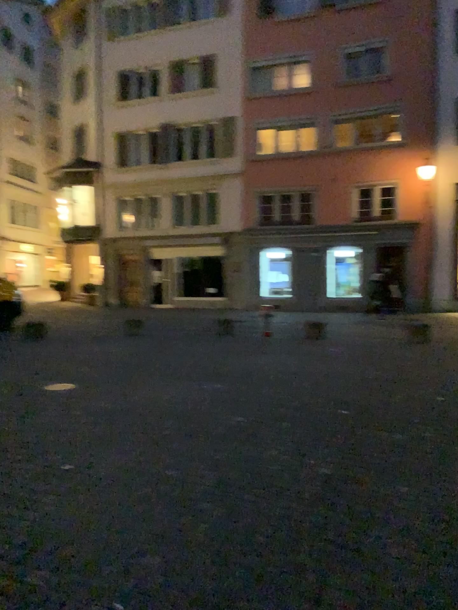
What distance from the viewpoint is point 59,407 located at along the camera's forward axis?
4.84 metres

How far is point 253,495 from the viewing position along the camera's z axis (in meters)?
2.96

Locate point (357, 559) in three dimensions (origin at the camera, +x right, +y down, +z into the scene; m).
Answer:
(0.59, 1.18, 2.29)

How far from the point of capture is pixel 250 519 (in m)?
2.68

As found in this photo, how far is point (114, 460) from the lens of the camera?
353cm

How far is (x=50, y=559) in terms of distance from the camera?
2.33 m

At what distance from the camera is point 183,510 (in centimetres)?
279

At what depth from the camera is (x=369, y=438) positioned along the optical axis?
3861 mm

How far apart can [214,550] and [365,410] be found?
8.35ft

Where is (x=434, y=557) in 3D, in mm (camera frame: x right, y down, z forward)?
(926, 1166, 2270)

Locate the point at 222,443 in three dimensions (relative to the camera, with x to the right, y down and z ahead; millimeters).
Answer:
(-47, 1102, 3840)

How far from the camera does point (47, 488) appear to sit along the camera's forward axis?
309cm

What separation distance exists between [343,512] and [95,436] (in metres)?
2.12

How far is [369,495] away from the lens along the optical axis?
115 inches
